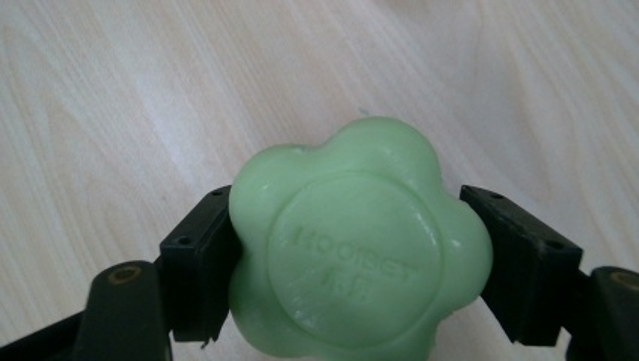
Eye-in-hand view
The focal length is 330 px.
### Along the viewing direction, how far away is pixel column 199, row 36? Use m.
0.147 meters

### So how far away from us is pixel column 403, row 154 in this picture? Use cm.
6.9 centimeters

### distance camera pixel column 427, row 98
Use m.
0.142 meters

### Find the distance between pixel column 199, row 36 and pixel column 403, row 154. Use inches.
4.8 inches

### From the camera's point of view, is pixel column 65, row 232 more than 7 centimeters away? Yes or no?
Yes

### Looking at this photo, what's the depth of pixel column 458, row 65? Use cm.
14.1 centimeters

